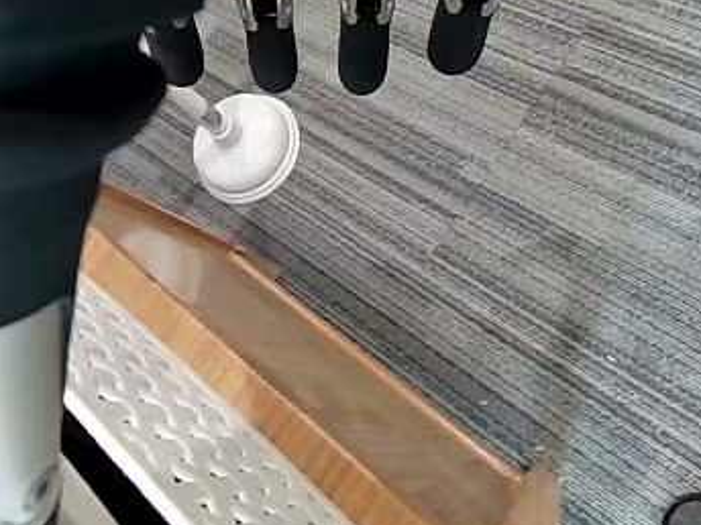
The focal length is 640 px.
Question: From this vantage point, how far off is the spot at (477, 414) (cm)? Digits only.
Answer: 60.0

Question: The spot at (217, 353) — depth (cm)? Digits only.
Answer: 25.9

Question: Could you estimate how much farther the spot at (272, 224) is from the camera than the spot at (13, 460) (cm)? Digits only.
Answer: 63.4

